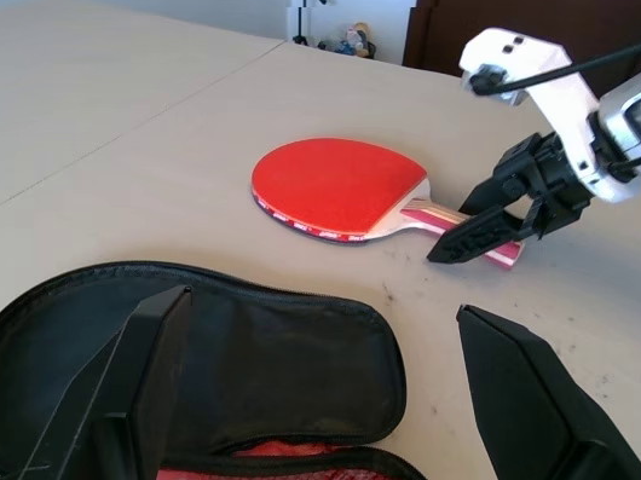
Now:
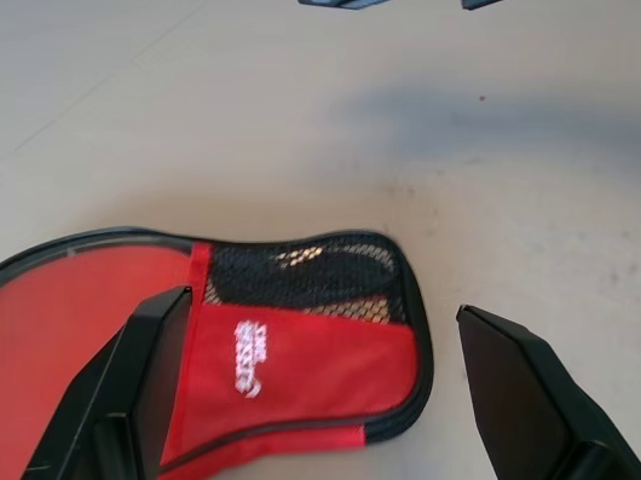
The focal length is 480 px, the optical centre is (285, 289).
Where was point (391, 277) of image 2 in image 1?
[380, 329]
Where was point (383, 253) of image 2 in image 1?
[376, 309]
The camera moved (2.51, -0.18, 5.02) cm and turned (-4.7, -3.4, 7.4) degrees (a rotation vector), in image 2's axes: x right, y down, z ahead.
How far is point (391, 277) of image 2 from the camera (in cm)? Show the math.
In image 1: (380, 329)
Lens distortion: small
Without the rotation = (380, 329) rotated by (4.7, 3.4, -7.4) degrees = (412, 275)
Disparity in x = 412 − 391 = 21 px
Pixels from centre = 412 − 285 = 127 px
Depth = (focal length × move right − pixels from centre × move ahead) / disparity = (480 × 2.51 − 127 × 5.02) / 21 = (1204.8 − 637.54) / 21 = 567.26 / 21 = 27.0 cm
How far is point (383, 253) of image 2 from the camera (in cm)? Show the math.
In image 1: (376, 309)
Lens distortion: small
Without the rotation = (376, 309) rotated by (4.7, 3.4, -7.4) degrees = (405, 256)
Disparity in x = 405 − 383 = 22 px
Pixels from centre = 405 − 285 = 120 px
Depth = (focal length × move right − pixels from centre × move ahead) / disparity = (480 × 2.51 − 120 × 5.02) / 22 = (1204.8 − 602.4) / 22 = 602.4 / 22 = 27.4 cm
